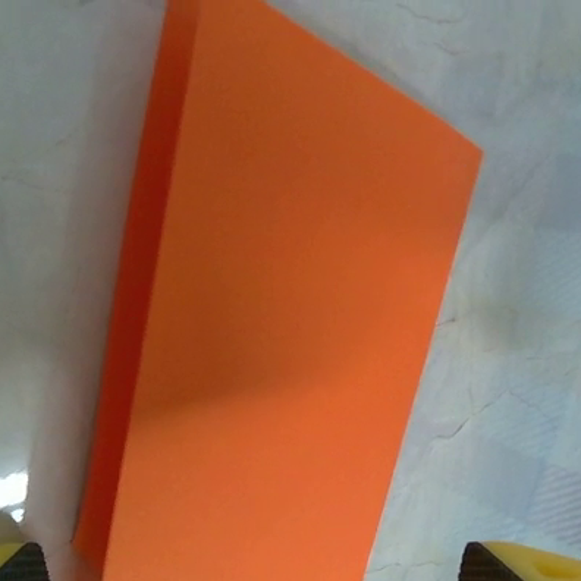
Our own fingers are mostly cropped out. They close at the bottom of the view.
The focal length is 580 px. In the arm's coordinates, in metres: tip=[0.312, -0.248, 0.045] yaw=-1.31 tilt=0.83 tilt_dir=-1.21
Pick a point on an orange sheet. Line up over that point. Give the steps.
Orange sheet: at (300, 198)
Spot straight below the gripper: (182, 527)
Offset right in the image ≈ 0.029 m
Offset up in the image ≈ 0.054 m
Image right, in the arm's axes = (cos(yaw), sin(yaw)) = (cos(-1.31), sin(-1.31)) = (0.258, -0.966)
Image up, in the arm's axes = (-sin(yaw), cos(yaw)) = (0.966, 0.258)
Move = offset right * image right + offset up * image up = 0.029 * (0.258, -0.966) + 0.054 * (0.966, 0.258) = (0.060, -0.014) m
Goal = tip + move = (0.312, -0.248) + (0.060, -0.014) = (0.372, -0.262) m
Length of the move = sqrt(0.060^2 + (-0.014)^2) = 0.062 m
Lined up already (within 0.02 m)? 0.062 >= 0.02, so no
